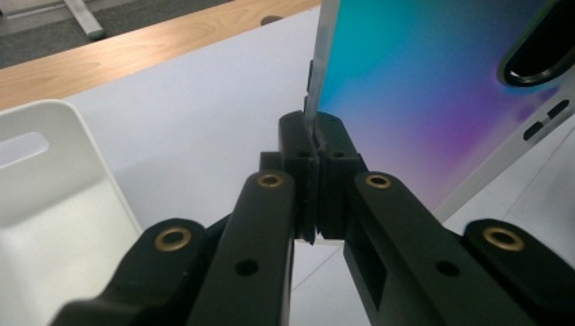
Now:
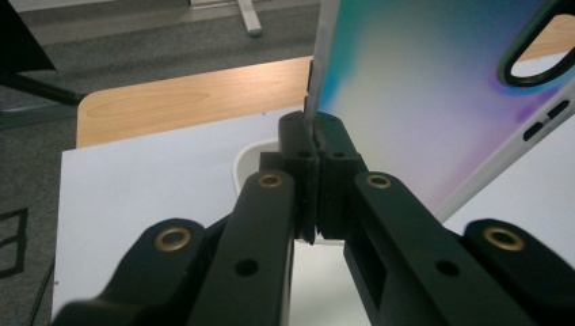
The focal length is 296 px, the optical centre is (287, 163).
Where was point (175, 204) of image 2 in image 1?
out of view
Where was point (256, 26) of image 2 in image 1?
[96, 28]
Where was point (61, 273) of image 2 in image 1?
out of view
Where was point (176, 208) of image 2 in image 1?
out of view
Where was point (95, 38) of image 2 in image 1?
out of view
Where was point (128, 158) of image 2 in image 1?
out of view
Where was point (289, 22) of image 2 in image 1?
[135, 17]
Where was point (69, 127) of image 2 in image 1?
out of view
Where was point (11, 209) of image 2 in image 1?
out of view
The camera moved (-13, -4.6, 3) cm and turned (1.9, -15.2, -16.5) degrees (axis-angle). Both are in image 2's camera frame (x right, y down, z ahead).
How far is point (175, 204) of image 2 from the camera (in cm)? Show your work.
Match in image 1: out of view, so can't triangulate
Estimated depth: about 26.4 cm
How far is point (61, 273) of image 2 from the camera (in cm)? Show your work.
Match in image 1: out of view, so can't triangulate
Estimated depth: about 22.8 cm
